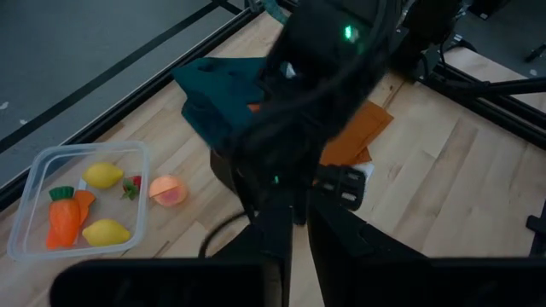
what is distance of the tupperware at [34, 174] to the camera 41.1 cm
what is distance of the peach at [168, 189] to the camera 43.4 cm
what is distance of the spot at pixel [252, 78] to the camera 59.8 cm
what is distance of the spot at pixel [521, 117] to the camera 59.8 cm
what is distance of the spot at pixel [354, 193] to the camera 32.0 cm
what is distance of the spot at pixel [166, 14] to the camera 202.7 cm
